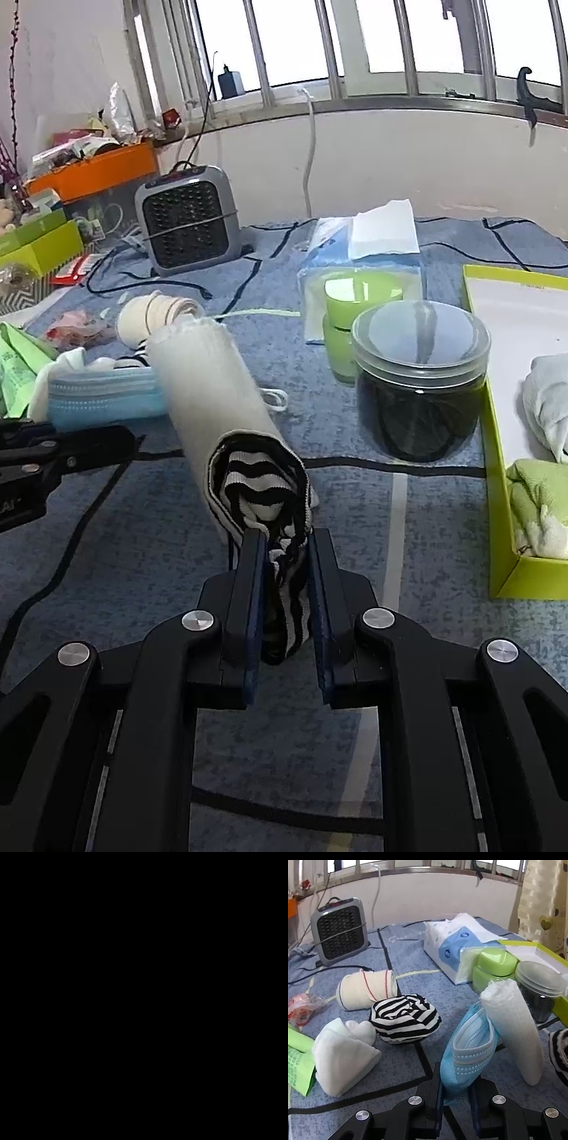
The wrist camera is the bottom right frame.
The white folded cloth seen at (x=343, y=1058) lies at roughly 12.5 centimetres from the camera.
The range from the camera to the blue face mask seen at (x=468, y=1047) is 8.0 centimetres.
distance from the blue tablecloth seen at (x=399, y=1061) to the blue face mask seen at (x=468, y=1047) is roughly 9.6 centimetres
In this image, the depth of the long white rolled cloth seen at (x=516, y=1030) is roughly 10.7 centimetres.
